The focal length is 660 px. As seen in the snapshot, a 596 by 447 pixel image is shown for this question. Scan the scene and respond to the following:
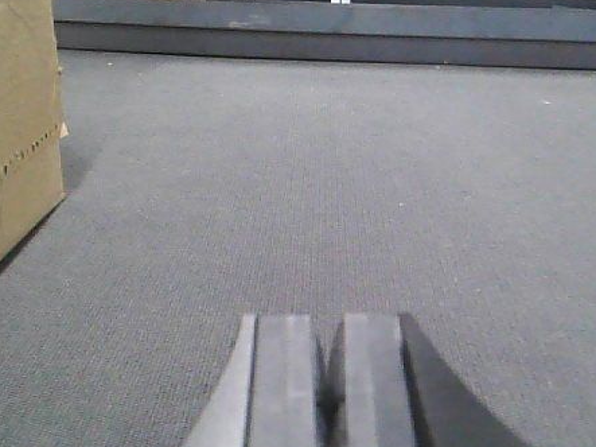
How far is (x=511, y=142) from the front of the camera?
0.64 meters

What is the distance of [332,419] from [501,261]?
0.36 metres

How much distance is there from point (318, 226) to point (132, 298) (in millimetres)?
144

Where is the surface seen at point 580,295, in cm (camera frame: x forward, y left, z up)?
(39.8, -16.8, -4.3)

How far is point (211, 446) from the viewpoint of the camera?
0.274ft

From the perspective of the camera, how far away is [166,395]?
31.7cm

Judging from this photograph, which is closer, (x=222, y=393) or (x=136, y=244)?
(x=222, y=393)

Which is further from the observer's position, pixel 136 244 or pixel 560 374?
pixel 136 244

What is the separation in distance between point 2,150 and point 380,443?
1.221 feet

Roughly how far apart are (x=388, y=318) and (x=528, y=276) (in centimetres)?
33.2

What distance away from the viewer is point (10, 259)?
42.6 cm

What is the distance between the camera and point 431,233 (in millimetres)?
468

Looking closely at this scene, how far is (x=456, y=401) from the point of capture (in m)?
0.09

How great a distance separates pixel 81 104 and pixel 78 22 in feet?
0.79

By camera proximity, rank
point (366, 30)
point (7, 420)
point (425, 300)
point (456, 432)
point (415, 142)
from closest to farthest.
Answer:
point (456, 432), point (7, 420), point (425, 300), point (415, 142), point (366, 30)

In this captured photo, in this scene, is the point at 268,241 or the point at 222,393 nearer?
the point at 222,393

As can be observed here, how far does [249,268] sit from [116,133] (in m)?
0.29

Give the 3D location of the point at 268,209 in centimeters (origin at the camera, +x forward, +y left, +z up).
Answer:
(50.0, 2.2, 1.1)

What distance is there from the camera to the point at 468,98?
2.533ft

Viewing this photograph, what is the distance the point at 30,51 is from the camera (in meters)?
0.42

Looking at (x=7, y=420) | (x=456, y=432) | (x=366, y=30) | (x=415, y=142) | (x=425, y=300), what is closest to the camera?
(x=456, y=432)

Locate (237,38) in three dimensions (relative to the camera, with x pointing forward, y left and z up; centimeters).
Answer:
(91.8, 8.5, 25.9)

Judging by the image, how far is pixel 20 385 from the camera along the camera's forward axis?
323mm
